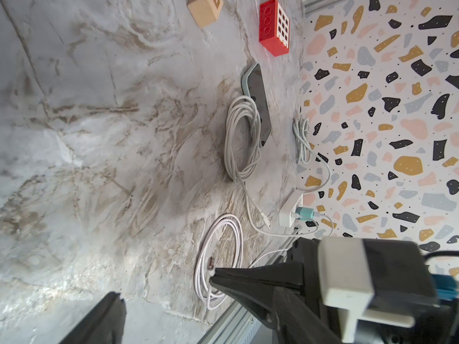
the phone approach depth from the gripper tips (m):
0.364
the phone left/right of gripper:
right
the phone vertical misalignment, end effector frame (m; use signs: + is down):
-0.064
